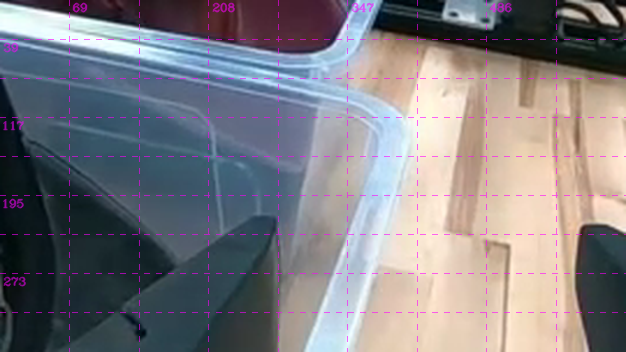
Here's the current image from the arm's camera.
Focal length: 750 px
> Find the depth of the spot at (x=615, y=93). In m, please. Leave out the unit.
0.650
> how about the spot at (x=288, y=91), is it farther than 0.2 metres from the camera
Yes
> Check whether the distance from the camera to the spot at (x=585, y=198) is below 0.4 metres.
No
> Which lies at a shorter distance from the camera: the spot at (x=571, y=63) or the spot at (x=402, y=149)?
spot at (x=402, y=149)
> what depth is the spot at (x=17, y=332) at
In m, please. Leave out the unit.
0.308
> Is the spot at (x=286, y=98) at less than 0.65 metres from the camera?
Yes
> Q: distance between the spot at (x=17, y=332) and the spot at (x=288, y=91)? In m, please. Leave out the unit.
0.143
